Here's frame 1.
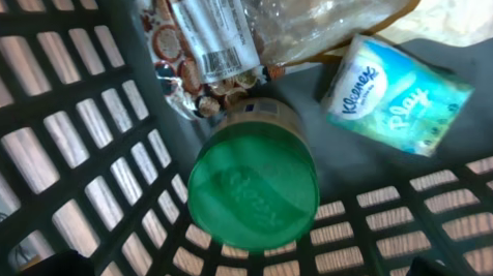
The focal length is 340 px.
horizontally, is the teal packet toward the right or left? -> Right
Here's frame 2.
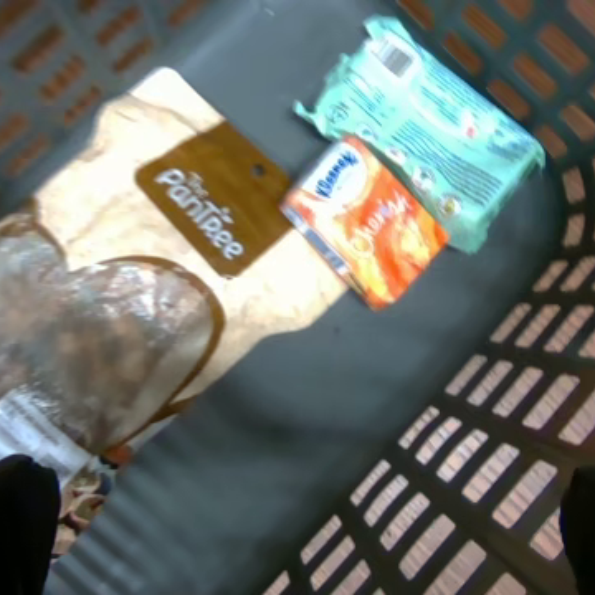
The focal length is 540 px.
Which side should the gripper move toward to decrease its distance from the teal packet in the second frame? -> Right
